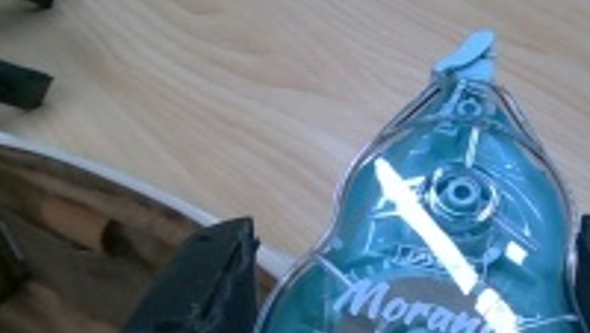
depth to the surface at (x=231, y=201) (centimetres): 31.3
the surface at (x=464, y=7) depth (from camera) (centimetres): 36.7
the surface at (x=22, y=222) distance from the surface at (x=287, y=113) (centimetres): 14.4
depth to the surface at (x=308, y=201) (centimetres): 30.5
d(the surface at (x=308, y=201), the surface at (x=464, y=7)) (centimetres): 15.4
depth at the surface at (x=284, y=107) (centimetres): 34.4
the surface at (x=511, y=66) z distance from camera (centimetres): 33.5
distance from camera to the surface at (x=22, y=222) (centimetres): 24.7
